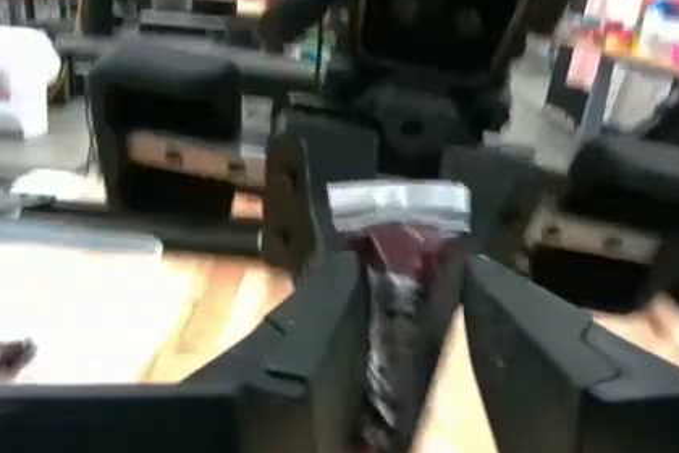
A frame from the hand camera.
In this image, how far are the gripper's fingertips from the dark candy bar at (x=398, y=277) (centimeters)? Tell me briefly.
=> 0.3 centimeters, roughly.
